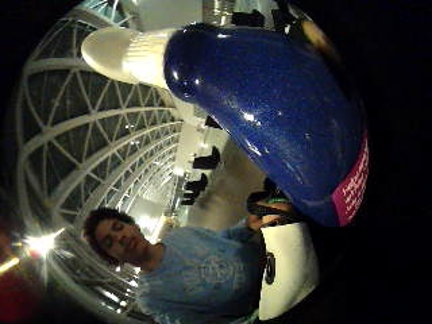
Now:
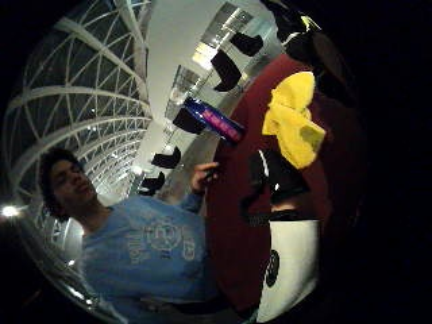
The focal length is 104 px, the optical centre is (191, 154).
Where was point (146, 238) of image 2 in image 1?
[200, 273]
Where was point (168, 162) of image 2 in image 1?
[208, 164]
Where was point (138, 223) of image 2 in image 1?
[192, 260]
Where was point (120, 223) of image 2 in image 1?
[175, 261]
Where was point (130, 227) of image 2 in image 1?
[184, 265]
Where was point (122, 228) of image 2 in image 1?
[177, 266]
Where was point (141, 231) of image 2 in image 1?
[195, 268]
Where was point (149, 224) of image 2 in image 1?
[202, 261]
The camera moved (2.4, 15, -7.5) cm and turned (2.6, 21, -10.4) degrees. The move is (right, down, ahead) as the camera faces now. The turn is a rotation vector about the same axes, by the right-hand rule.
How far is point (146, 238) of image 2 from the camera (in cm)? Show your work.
Same point in image 1: (200, 273)
Lens distortion: too large to triangulate
Depth: about 26.6 cm
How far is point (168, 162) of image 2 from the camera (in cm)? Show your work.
Same point in image 1: (208, 164)
Lens distortion: small
Without the rotation = (208, 164) rotated by (-2.6, -21, 10.4) degrees = (167, 168)
Disparity in y = 168 - 162 = 6 px, too small to triangulate
Depth: about 325.9 cm
